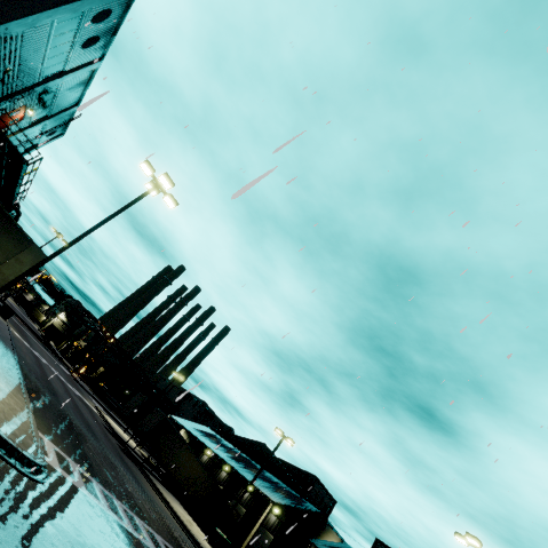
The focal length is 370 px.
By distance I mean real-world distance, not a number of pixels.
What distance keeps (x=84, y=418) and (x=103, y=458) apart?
9.28 m

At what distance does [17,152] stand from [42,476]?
18.9 metres

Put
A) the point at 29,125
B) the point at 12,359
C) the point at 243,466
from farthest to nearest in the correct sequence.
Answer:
the point at 243,466 > the point at 29,125 > the point at 12,359

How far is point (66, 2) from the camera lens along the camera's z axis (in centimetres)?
1419

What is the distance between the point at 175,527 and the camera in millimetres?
23870

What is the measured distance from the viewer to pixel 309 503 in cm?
3780

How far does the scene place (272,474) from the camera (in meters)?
43.1

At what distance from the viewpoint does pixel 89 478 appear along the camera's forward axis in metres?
15.5

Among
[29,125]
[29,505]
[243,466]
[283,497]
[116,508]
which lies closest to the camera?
[29,505]

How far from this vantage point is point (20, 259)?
20.1 meters

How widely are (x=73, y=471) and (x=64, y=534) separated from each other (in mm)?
6024

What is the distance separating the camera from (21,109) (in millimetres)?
22601

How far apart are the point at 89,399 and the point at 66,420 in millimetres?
33417

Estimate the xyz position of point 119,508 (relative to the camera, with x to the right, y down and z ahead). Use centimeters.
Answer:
(-650, 976, 1570)

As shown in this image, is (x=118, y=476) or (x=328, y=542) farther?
(x=328, y=542)

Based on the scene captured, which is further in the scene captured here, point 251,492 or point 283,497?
point 251,492

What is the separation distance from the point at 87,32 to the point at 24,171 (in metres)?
10.1

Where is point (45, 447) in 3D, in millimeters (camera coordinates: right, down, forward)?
(-8445, 6351, 13646)

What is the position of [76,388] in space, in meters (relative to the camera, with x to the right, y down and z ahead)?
(-25.82, 14.72, 47.91)

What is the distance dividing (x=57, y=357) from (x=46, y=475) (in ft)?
209

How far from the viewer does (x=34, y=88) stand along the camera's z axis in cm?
2030

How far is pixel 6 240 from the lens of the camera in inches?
780
